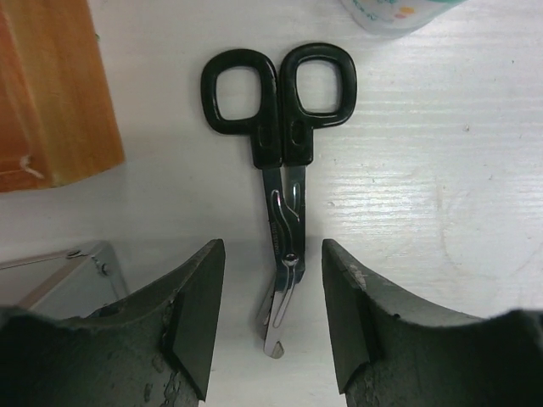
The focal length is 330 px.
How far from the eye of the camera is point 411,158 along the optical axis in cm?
14.5

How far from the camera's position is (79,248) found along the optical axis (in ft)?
0.48

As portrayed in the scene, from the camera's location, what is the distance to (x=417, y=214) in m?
0.15

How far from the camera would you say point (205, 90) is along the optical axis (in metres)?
0.13

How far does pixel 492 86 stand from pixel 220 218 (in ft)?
0.42

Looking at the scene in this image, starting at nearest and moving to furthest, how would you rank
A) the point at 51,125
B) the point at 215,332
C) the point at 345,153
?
the point at 51,125
the point at 215,332
the point at 345,153

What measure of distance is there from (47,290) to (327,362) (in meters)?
0.13

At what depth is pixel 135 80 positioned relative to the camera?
0.13m

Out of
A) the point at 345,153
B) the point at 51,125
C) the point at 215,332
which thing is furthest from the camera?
the point at 345,153

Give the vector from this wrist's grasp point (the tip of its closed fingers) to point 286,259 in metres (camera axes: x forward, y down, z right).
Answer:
(0.003, 0.007, 0.007)

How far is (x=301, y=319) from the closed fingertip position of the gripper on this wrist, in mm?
45

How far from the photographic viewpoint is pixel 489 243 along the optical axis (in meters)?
0.16

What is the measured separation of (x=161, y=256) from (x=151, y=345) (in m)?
0.10

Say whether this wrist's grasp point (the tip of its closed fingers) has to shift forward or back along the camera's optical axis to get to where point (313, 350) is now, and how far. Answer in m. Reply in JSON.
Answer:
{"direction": "forward", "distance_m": 0.022}

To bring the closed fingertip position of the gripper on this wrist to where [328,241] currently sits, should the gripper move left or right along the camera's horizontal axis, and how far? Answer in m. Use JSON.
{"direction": "right", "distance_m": 0.024}

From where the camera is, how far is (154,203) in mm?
146

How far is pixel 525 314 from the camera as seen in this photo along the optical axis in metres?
0.03

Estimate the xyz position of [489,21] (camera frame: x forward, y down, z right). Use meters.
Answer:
(0.130, -0.072, 0.085)

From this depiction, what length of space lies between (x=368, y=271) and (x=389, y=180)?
0.06 meters

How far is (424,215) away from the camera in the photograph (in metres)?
0.15

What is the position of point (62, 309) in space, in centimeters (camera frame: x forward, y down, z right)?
(11.3, 3.7, -7.4)

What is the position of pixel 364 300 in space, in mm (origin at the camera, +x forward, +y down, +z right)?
(82, 24, 22)

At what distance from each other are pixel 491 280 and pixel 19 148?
0.661 ft

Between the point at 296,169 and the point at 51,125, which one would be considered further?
the point at 296,169

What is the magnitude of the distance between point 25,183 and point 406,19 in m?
0.13

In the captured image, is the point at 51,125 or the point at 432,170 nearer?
the point at 51,125

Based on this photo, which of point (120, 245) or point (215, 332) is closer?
point (215, 332)
